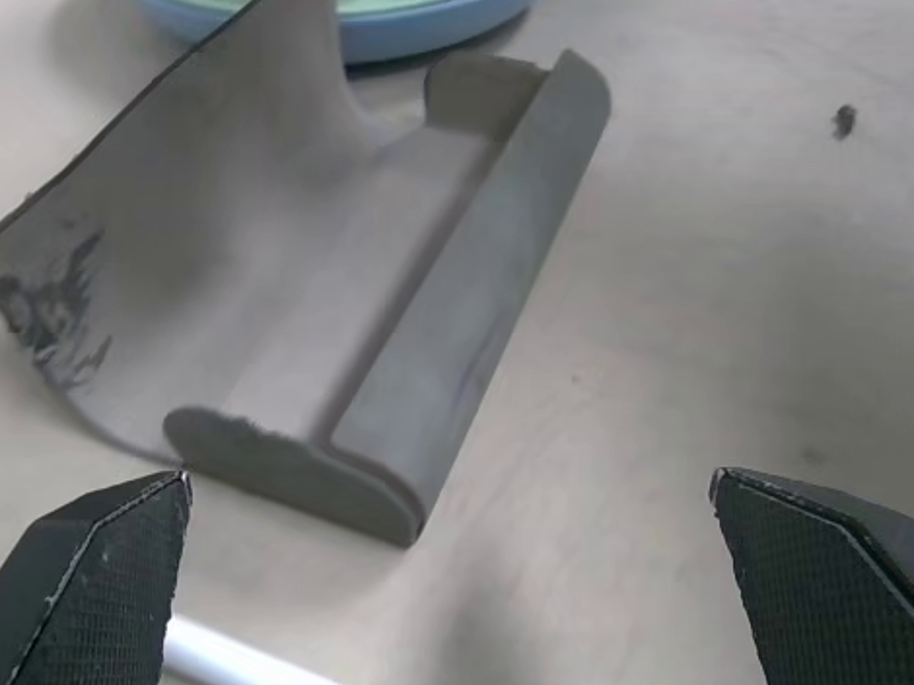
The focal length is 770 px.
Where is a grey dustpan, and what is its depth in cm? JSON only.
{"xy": [271, 290], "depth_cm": 21.0}
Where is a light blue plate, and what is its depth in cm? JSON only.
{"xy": [413, 28], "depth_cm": 25.8}
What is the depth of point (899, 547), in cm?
7.1
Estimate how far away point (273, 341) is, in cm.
19.7
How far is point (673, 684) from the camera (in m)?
0.134
